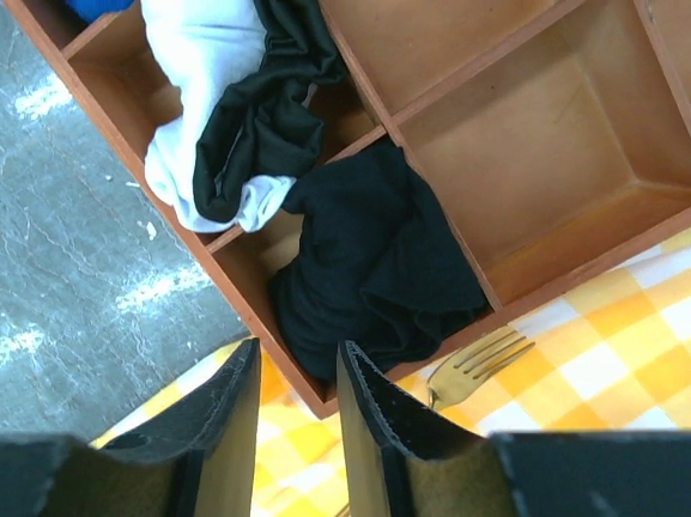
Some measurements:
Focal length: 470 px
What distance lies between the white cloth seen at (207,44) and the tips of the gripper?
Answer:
~4.3in
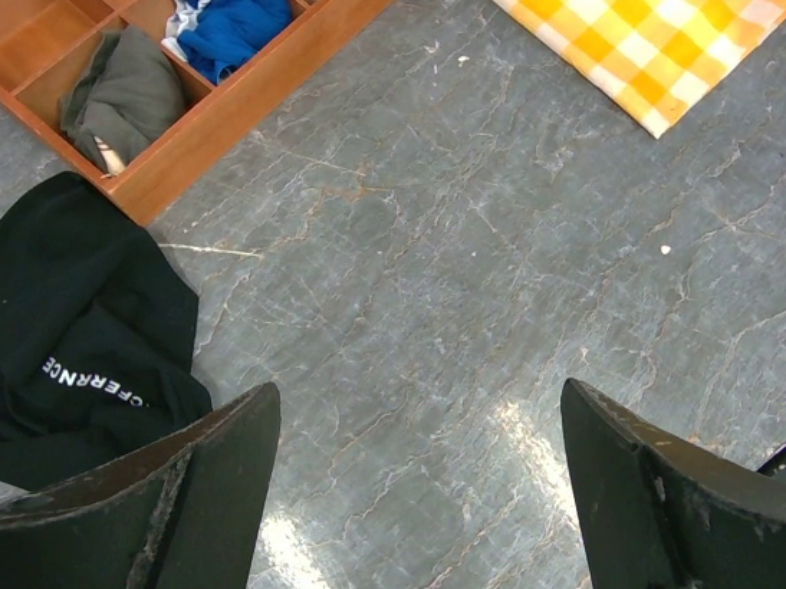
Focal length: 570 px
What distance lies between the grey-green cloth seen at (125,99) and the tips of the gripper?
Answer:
~11.8in
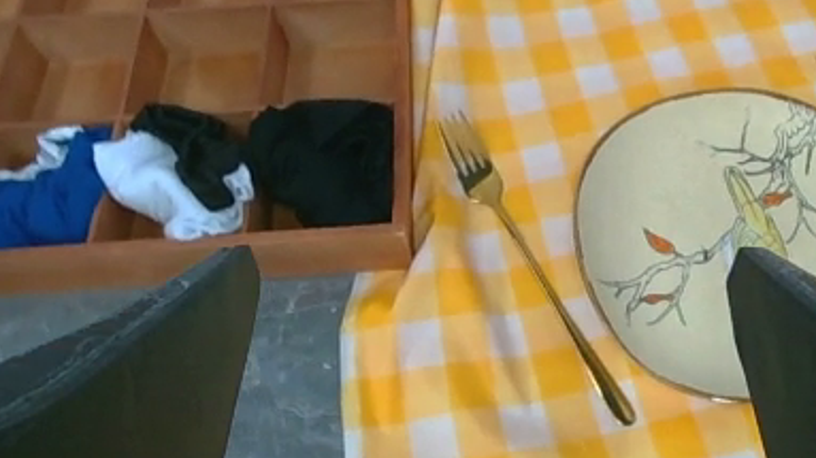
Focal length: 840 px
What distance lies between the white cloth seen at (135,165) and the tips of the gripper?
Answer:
~15.1in
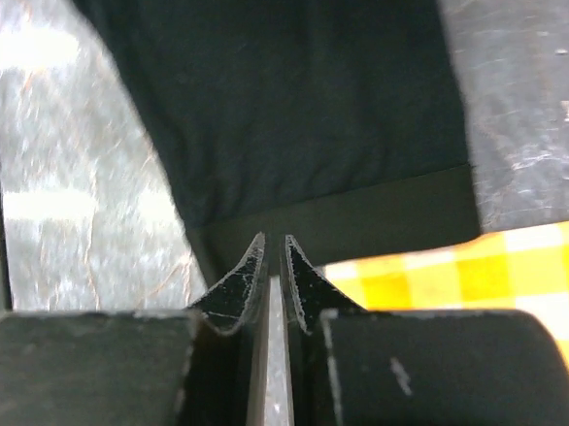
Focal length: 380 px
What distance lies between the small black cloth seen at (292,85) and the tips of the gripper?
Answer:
~4.0in
